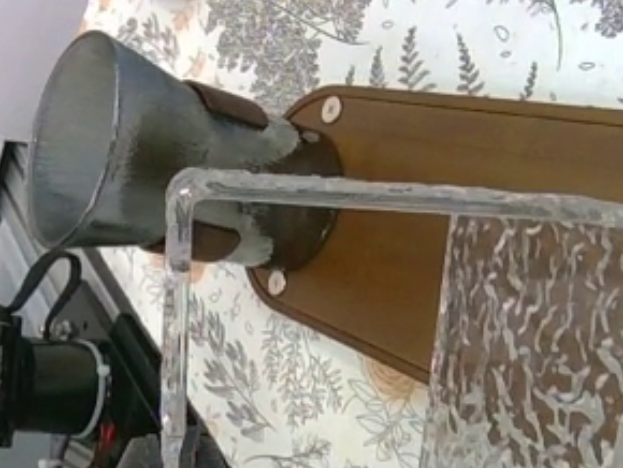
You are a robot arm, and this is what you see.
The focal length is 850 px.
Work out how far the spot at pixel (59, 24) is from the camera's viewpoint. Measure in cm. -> 75.5cm.
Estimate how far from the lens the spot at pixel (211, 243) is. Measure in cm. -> 33.5cm.
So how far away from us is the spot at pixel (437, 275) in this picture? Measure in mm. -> 313mm.
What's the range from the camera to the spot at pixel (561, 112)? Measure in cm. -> 28.7cm.
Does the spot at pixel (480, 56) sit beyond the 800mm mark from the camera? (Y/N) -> N.
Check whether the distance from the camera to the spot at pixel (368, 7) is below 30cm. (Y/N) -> N.
